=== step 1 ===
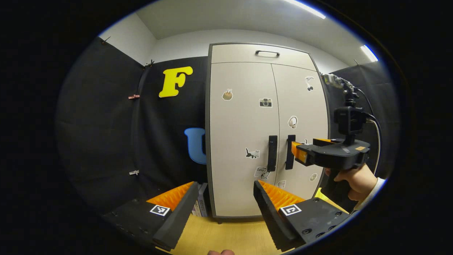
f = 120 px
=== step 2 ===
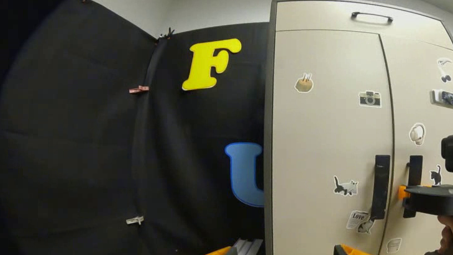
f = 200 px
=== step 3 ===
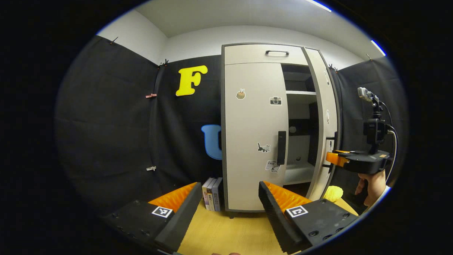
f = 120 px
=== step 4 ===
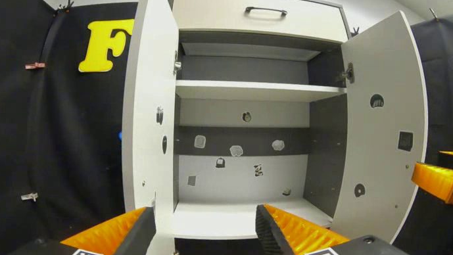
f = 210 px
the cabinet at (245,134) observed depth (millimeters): 780
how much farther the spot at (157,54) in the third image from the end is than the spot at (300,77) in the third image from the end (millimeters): 642
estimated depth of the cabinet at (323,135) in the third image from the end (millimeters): 348
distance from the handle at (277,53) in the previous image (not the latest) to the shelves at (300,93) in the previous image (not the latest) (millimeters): 240
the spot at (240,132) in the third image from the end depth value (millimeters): 830
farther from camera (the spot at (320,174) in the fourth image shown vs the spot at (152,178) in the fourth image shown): spot at (320,174) in the fourth image shown
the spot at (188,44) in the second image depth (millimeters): 1005
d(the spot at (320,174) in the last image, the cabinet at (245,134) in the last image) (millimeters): 326
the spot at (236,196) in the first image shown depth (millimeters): 401
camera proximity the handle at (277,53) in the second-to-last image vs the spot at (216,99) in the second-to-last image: handle at (277,53) in the second-to-last image
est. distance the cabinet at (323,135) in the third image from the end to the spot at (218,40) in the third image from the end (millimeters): 848
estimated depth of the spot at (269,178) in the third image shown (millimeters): 439
